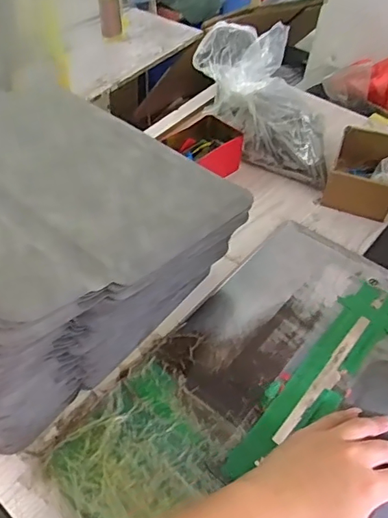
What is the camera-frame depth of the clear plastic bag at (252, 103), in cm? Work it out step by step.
Edges: (232, 23), (290, 177)
True span across the line of sight ~ 25.6 cm
Span in pixels = sqrt((290 - 232)**2 + (177 - 23)**2) = 165 px
Focal length ~ 490 px
Distance from the camera = focal length * true span / span in pixels = 490 * 25.6 / 165 = 76.0 cm
